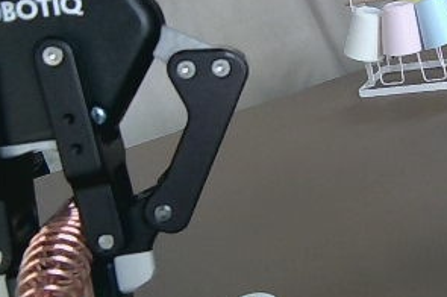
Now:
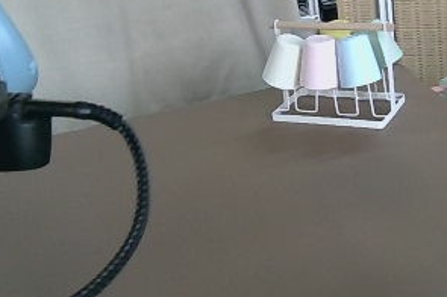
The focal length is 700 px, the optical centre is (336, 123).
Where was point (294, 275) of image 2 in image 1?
[409, 216]
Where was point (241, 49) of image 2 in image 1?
[316, 54]
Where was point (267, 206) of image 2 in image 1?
[369, 165]
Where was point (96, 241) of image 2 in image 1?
[202, 218]
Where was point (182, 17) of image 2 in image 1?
[254, 30]
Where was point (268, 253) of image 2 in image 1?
[378, 203]
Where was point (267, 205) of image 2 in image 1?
[368, 164]
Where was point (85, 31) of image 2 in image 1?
hidden
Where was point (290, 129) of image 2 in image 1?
[380, 101]
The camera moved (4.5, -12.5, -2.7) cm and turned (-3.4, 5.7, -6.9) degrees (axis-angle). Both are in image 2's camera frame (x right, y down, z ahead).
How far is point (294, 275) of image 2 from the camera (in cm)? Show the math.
Same point in image 1: (409, 216)
Lens distortion: small
Without the rotation = (409, 216) rotated by (3.4, -5.7, 6.9) degrees = (330, 178)
Disparity in y = 178 - 275 = -97 px
Pixels from centre = 178 - 123 = 55 px
Depth = (focal length * move down - pixels from centre * move ahead) / disparity = (700 * (-12.5) - 55 * (-2.7)) / (-97) = (-8750 - (-148.5)) / (-97) = -8601.5 / (-97) = 88.7 cm
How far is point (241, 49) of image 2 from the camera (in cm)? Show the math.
Same point in image 1: (316, 54)
Lens distortion: small
Without the rotation = (316, 54) rotated by (3.4, -5.7, 6.9) degrees = (257, 5)
Disparity in y = 5 - 49 = -44 px
Pixels from centre = 5 - 123 = -118 px
Depth = (focal length * move down - pixels from centre * move ahead) / disparity = (700 * (-12.5) - (-118) * (-2.7)) / (-44) = (-8750 - 318.6) / (-44) = -9068.6 / (-44) = 206.1 cm
